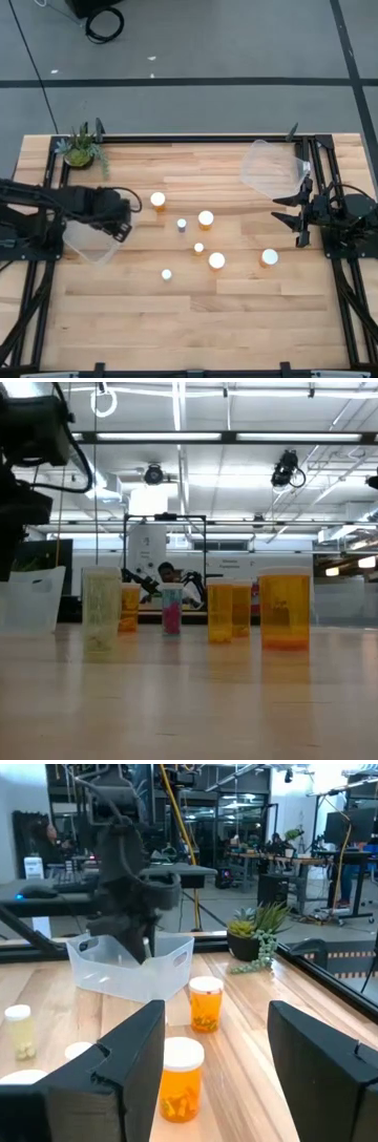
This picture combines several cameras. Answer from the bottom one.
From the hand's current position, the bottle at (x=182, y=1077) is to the left.
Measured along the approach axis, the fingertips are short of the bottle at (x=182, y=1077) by 14.0 centimeters.
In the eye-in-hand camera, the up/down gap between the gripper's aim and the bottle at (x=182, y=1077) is 14.6 centimeters down.
